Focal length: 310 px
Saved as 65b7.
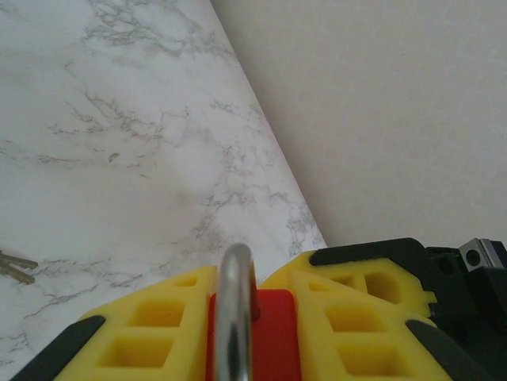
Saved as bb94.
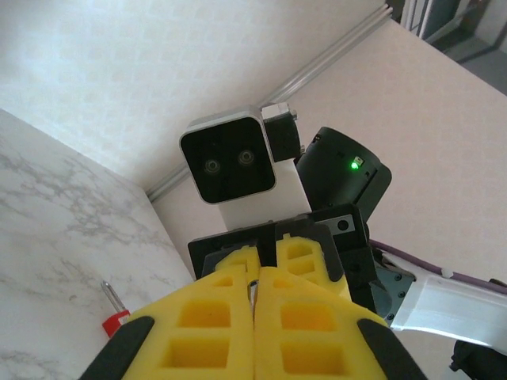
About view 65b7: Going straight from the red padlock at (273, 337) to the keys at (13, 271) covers 182 mm.
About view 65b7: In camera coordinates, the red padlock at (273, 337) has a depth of 71 mm.
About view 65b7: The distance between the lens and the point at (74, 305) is 201 mm.
